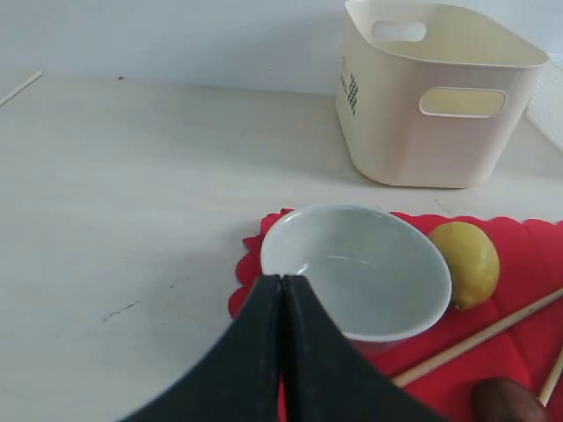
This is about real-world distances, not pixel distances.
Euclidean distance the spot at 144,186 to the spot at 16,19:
36.8 cm
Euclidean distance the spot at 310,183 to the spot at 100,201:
20.7 cm
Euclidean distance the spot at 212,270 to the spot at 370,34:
40.0 cm
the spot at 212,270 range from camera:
34.6 cm
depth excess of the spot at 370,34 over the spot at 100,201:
17.4 cm
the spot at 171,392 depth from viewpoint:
6.5 cm
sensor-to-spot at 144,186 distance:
43.0 cm
